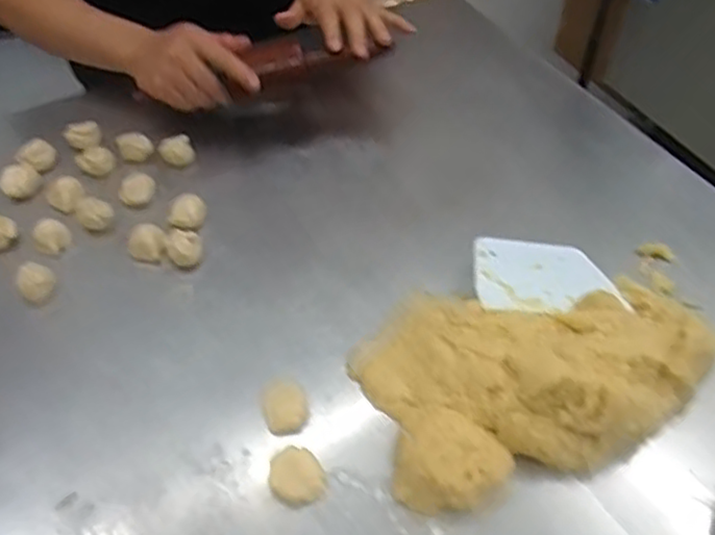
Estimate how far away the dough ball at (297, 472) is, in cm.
53.5
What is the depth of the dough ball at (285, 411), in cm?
58.0
